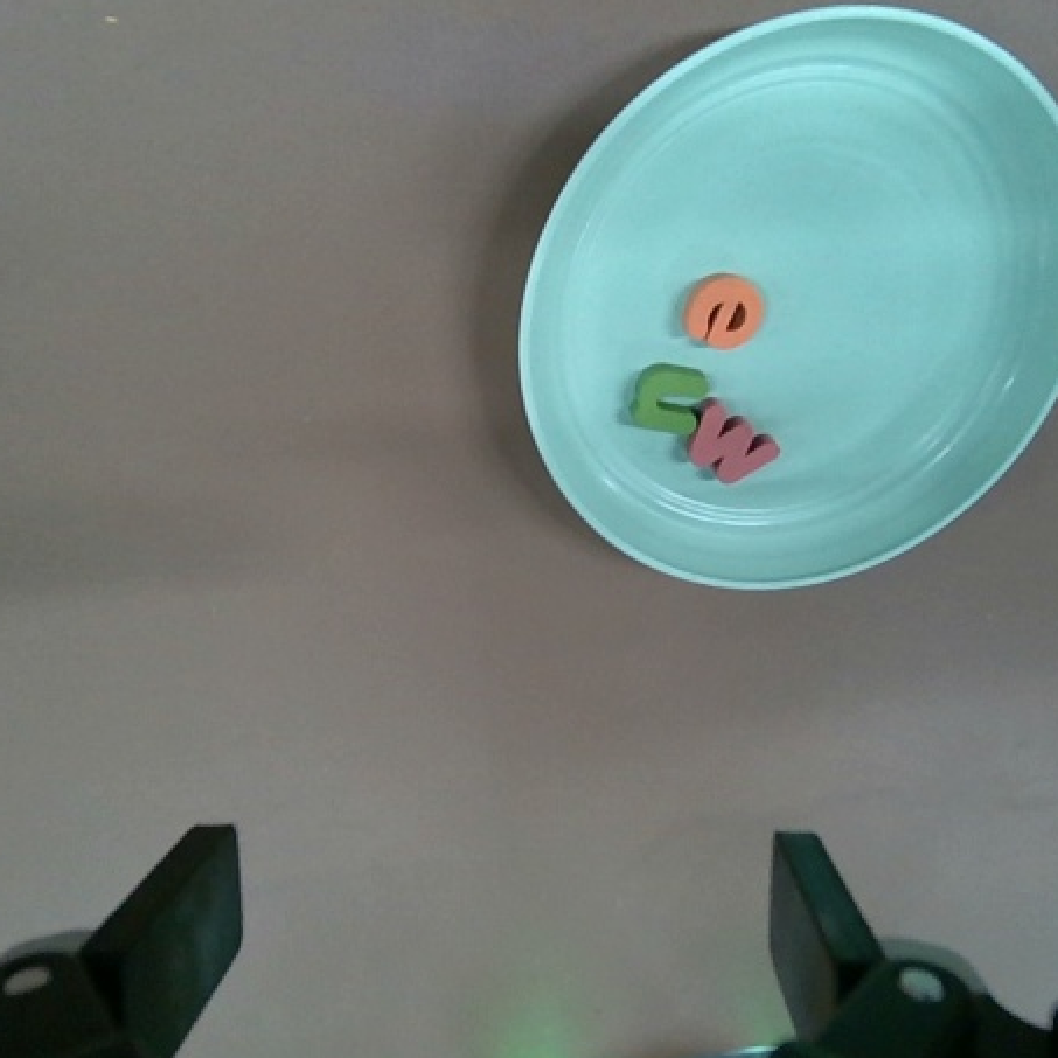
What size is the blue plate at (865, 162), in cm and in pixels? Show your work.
True size ≈ 19.5 cm
Opposite edges: (585, 520), (1029, 75)
Size in the image = √((1029 − 585)² + (520 − 75)²) = 629 px
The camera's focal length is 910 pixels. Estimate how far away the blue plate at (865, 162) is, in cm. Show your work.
Depth = focal length × true size ÷ size in the image = 910 × 19.5 ÷ 629 = 28.2 cm
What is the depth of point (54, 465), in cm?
31.2
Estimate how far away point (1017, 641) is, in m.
0.418
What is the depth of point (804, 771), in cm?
44.1
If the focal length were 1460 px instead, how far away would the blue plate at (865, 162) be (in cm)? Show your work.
Depth = focal length × true size ÷ size in the image = 1460 × 19.5 ÷ 629 = 45.3 cm
